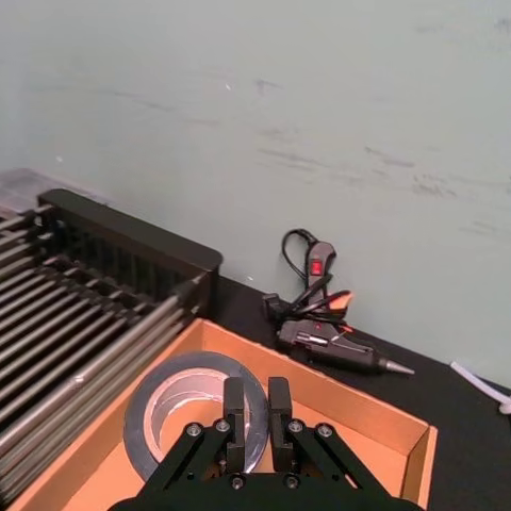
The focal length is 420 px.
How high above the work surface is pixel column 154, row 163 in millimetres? 110
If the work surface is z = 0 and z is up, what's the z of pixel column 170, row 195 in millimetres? 78
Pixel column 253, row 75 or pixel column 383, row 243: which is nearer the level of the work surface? pixel column 383, row 243
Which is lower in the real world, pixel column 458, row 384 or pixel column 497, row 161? pixel column 458, row 384
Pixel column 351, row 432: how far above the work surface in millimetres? 0
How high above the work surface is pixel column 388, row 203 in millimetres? 142
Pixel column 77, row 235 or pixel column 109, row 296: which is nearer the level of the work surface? pixel column 109, row 296
